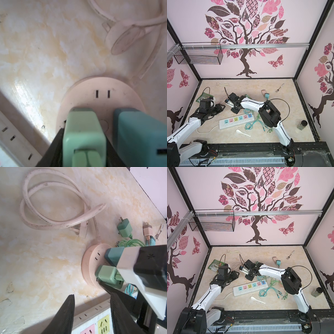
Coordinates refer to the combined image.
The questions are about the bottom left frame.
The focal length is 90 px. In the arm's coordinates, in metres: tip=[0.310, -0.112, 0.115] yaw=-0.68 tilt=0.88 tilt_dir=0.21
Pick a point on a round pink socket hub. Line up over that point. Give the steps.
Round pink socket hub: pixel (89, 259)
Going straight down, the gripper lands at: (56, 283)
Error right in the image ≈ 0.056 m
Error up in the image ≈ 0.043 m
Image right, in the arm's axes = (cos(yaw), sin(yaw)) = (cos(-0.68), sin(-0.68)) = (0.778, -0.629)
Image up, in the arm's axes = (-sin(yaw), cos(yaw)) = (0.629, 0.778)
Move = error right · image right + error up · image up = 0.056 · (0.778, -0.629) + 0.043 · (0.629, 0.778) = (0.071, -0.002) m
Target = tip + move = (0.310, -0.112) + (0.071, -0.002) = (0.381, -0.114) m
Distance to move = √(0.071² + (-0.002)²) = 0.071 m
Lined up already (within 0.02 m)? 0.071 ≥ 0.02, so no
